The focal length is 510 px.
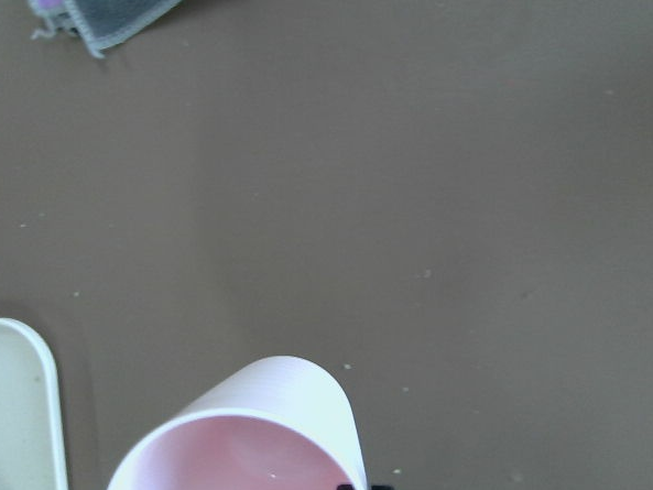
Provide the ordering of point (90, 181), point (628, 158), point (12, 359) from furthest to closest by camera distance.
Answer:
1. point (12, 359)
2. point (90, 181)
3. point (628, 158)

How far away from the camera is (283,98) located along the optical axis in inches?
10.45

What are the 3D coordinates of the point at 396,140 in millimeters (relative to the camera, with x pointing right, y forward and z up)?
(35, 255, 53)

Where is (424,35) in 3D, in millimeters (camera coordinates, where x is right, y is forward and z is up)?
(48, 248, 103)

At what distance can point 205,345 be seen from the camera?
287 millimetres

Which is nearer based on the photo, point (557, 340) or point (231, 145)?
point (557, 340)

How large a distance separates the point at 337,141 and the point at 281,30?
0.065m

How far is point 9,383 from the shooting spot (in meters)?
0.316

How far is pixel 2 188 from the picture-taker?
306 mm

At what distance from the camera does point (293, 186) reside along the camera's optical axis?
0.269 metres

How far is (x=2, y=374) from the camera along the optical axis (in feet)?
1.038

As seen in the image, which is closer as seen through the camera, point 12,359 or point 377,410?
point 377,410

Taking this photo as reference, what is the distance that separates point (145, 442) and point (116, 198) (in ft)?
0.569

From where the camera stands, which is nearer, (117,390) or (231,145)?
(231,145)

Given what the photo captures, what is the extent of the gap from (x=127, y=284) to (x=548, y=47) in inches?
10.01

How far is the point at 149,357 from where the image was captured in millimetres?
295

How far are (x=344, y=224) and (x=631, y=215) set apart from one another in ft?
0.443

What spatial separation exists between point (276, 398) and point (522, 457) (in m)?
0.159

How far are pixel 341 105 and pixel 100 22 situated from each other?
0.466 ft

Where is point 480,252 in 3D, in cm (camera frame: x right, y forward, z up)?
(7.6, 25.2, -0.4)

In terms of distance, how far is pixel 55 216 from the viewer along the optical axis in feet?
0.985

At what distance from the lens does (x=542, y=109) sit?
0.788ft

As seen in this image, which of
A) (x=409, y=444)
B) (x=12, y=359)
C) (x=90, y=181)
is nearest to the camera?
(x=409, y=444)
